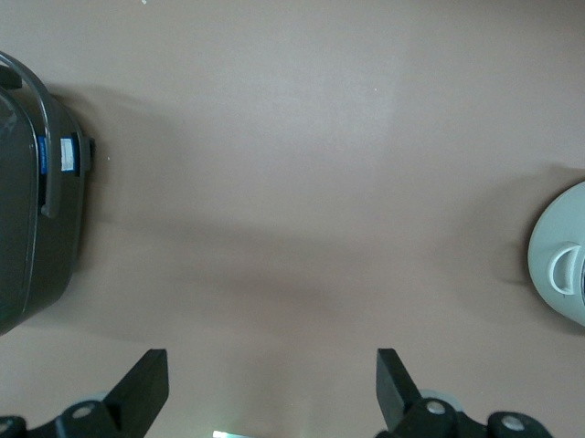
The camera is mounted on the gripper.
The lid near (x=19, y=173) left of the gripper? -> Yes
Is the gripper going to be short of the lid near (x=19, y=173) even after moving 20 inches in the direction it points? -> No
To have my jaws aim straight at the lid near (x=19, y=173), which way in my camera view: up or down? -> Up
